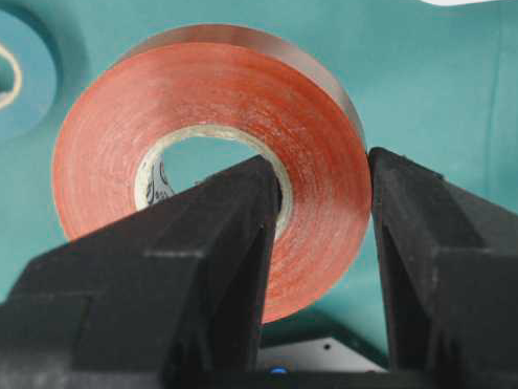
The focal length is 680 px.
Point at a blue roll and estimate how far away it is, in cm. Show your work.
Position in the image: (23, 106)
Endpoints: (27, 24), (27, 131)
Size in pixels = 131 - 24 = 107 px
True size ≈ 5.7 cm
Distance from the camera = focal length · true size / size in pixels = 680 · 5.7 / 107 = 36.2 cm
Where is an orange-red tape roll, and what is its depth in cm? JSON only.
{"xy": [228, 82], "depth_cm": 13.6}
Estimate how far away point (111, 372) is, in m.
0.075
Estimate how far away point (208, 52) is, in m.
0.133
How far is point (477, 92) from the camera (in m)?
0.408
